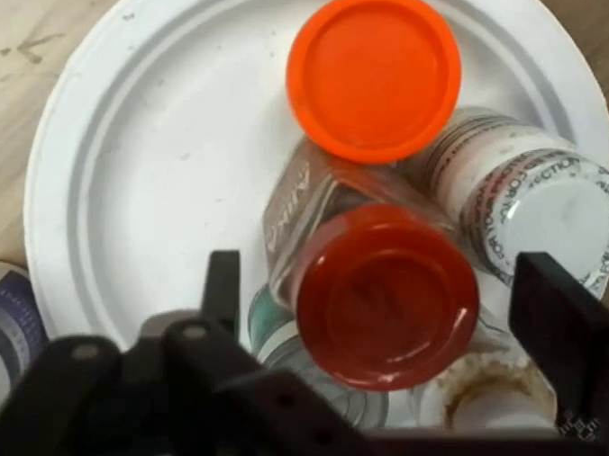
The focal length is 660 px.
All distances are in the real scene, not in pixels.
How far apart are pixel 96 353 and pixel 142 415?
0.01m

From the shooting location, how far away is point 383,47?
186 millimetres

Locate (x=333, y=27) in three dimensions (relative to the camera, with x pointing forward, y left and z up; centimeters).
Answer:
(18.5, -0.8, 5.7)

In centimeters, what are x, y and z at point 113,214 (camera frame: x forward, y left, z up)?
(24.7, 7.3, 0.5)

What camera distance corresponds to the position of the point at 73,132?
0.22 meters

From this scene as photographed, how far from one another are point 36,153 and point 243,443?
0.538 ft

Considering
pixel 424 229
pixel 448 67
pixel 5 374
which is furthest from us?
pixel 5 374

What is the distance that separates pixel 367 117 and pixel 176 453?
111mm

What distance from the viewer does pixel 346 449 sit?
86 millimetres

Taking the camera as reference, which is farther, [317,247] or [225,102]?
[225,102]

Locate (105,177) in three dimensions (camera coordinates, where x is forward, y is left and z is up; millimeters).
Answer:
(240, 74, 19)

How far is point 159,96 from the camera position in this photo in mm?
236

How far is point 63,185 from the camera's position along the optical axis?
0.23 m

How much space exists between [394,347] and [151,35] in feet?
0.42

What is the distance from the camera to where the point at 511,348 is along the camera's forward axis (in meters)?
0.20

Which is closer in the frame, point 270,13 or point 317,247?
point 317,247

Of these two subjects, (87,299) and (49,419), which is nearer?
(49,419)

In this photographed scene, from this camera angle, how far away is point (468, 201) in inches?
7.38

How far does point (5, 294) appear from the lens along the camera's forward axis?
230mm

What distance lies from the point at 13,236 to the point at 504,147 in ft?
0.60

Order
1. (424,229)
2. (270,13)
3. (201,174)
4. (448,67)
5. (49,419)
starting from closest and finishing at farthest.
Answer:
(49,419) → (424,229) → (448,67) → (270,13) → (201,174)

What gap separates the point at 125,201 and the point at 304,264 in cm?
11.4

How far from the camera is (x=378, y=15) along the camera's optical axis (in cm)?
18.4
